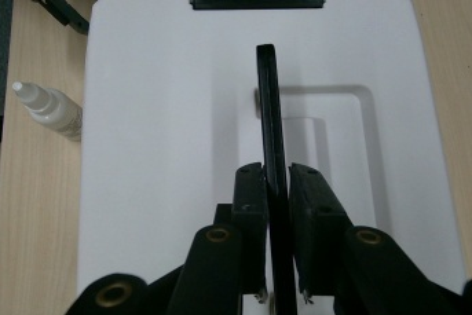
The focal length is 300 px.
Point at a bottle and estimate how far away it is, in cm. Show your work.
Position in the image: (54, 110)
Edge pixels: (40, 123), (57, 92)
Apparent size = sqrt((57 - 40)^2 + (123 - 92)^2) = 35 px
Actual size ≈ 2.8 cm
Depth = focal length * actual size / apparent size = 300 * 2.8 / 35 = 24.0 cm
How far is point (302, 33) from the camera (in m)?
0.154
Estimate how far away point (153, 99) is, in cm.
15.1
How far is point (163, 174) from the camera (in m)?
0.143
